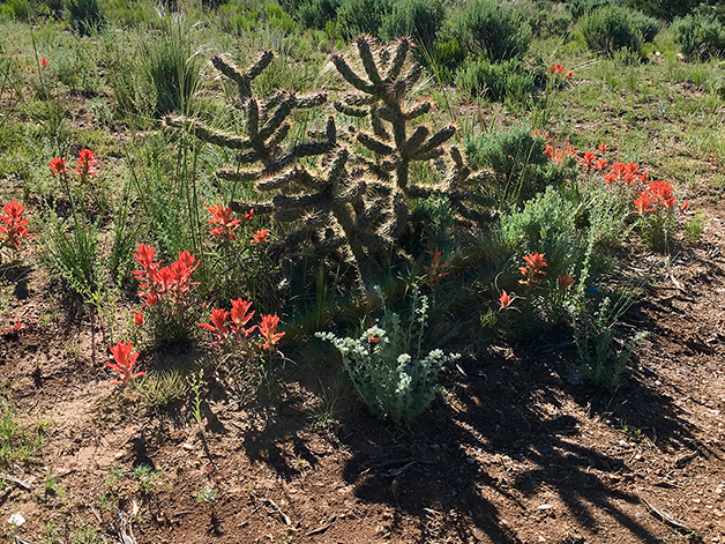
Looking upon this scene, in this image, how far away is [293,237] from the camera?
8.74ft

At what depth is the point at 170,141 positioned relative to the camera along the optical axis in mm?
3737

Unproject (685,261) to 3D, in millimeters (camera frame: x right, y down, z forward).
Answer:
(1825, -58, 3230)

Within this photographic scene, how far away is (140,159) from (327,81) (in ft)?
3.85

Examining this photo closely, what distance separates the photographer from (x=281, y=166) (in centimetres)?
259

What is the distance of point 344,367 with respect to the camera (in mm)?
2305

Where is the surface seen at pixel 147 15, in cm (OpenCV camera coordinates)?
(-280, -336, 784)

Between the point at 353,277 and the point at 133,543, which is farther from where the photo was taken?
the point at 353,277

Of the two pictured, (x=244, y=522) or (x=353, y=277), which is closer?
(x=244, y=522)

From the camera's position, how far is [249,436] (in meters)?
2.27

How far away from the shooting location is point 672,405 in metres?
2.39

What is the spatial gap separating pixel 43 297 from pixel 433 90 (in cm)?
380

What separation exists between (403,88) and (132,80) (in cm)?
289

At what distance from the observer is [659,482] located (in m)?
2.08

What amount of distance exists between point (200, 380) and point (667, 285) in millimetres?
2365

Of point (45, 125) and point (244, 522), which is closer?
point (244, 522)

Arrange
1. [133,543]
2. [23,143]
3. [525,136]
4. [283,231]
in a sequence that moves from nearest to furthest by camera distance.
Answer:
[133,543], [283,231], [525,136], [23,143]

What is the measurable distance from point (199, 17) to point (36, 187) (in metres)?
4.78

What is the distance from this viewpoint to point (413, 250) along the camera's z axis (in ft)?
10.0

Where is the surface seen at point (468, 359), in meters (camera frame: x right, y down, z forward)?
(0.47, 0.39, 2.64)

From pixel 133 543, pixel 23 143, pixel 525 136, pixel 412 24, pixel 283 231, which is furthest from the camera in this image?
pixel 412 24

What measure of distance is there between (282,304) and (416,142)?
0.98 meters

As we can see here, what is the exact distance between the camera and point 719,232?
3520 millimetres
